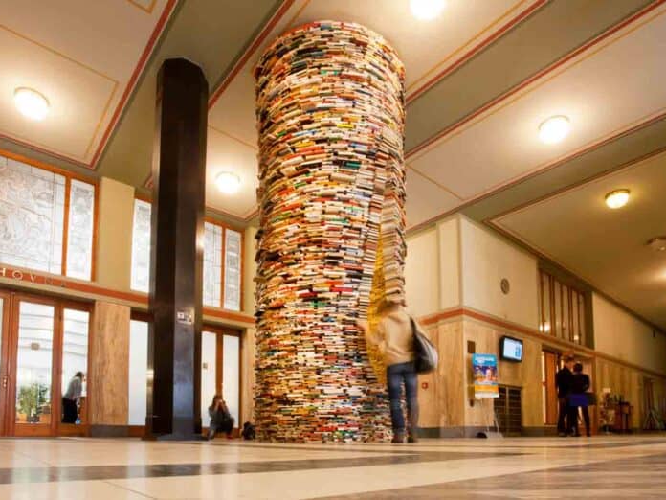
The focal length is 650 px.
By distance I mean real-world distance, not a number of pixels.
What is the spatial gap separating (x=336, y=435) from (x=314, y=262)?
167 cm

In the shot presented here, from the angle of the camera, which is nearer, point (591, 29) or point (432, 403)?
point (591, 29)

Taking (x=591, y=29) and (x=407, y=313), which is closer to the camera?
(x=407, y=313)

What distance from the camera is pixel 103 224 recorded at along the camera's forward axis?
456 inches

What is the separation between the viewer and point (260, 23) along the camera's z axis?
7.74 metres

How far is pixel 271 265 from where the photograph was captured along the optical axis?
22.4 ft

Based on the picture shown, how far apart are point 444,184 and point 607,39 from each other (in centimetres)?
440

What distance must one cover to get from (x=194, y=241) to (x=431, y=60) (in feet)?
12.9

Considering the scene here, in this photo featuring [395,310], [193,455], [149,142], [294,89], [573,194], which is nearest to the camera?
[193,455]

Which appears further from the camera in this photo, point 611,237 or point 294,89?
point 611,237

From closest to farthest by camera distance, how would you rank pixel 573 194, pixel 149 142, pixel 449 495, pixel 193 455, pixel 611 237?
pixel 449 495, pixel 193 455, pixel 149 142, pixel 573 194, pixel 611 237

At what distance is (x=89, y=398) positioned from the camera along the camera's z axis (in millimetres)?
10804

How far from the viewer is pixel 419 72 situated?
8.84 metres

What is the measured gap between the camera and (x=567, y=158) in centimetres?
1136

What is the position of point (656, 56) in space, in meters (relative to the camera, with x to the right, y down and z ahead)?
(4.30, -2.57, 8.66)

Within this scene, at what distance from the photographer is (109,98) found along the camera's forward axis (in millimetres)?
9334

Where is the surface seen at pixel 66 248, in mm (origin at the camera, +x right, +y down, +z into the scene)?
(-4604, -25, 11076)

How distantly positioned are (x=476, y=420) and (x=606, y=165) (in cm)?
535

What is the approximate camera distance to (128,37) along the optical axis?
8.01 meters

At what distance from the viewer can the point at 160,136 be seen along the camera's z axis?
7.79 m

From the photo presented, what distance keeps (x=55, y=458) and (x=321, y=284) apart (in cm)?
379

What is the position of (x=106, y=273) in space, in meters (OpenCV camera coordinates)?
(-4.02, 0.42, 11.39)

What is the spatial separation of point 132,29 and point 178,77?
0.78 metres
